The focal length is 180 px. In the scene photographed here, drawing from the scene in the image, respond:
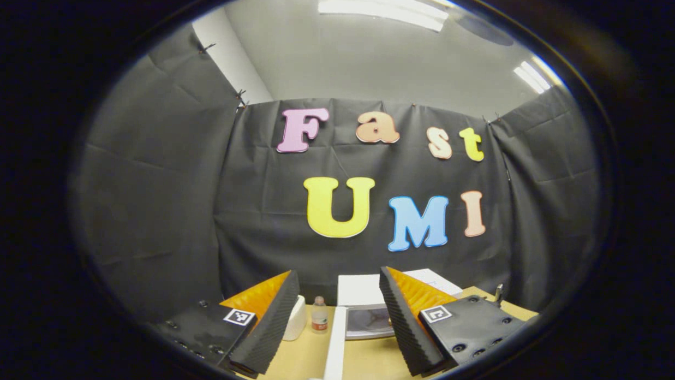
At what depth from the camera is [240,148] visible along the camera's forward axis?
0.870 metres

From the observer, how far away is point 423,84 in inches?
69.16

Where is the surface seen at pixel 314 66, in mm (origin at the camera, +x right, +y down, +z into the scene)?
(-304, -1821, 1706)

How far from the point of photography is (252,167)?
33.43 inches

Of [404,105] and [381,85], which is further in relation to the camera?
[381,85]

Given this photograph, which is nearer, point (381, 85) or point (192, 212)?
point (192, 212)

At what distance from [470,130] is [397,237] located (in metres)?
1.070

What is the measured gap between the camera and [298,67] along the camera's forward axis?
1.716m

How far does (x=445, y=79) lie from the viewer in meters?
1.540

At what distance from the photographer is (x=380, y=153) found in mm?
916

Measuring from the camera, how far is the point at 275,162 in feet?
2.864

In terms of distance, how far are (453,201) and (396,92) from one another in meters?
2.031

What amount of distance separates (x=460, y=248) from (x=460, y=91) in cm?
240.9

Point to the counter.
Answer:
[370, 363]

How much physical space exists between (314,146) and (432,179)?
27.13 inches

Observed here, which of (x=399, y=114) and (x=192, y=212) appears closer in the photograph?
(x=192, y=212)

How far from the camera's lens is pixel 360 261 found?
29.69 inches

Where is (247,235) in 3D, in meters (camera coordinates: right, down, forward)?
(-0.438, 0.250, 0.742)
